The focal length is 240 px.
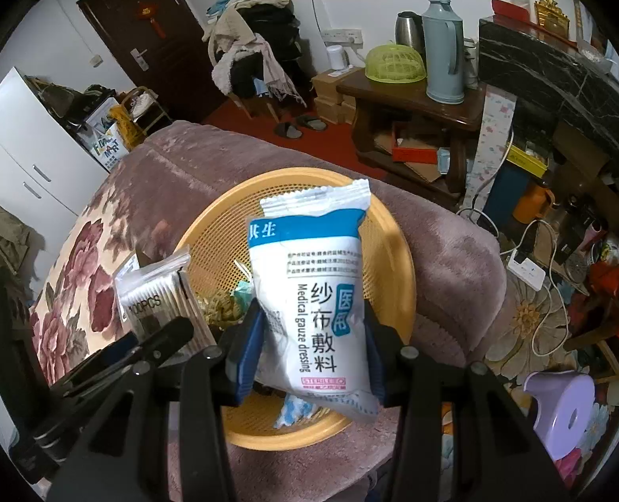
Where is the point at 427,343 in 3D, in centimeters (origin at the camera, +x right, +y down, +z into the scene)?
(13.3, 10.4, 23.7)

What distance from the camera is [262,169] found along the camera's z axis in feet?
1.49

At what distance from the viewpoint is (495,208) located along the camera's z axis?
26.75 inches

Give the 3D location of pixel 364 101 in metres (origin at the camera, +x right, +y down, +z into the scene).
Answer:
(0.219, -0.597, 0.826)

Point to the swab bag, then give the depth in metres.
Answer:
(152, 293), 0.151 metres

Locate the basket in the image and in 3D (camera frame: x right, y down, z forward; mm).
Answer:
[394,273], at (60, 16, 165)

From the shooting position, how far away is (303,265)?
0.317ft

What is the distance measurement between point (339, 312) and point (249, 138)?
0.67m

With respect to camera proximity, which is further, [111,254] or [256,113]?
[256,113]

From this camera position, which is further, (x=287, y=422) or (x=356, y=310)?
(x=287, y=422)

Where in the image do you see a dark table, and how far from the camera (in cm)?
[414,99], 61.4 cm

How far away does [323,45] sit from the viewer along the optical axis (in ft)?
3.65

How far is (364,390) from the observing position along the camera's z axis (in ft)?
0.32

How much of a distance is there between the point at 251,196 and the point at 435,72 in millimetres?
674

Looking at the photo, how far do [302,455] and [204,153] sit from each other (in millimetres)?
671

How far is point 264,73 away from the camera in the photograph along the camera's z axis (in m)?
1.11

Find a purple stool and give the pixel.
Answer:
[565, 412]

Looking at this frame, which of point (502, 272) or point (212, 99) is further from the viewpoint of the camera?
point (212, 99)

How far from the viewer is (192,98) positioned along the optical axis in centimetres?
178.8

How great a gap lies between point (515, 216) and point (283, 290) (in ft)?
3.55

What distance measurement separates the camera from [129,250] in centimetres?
50.6
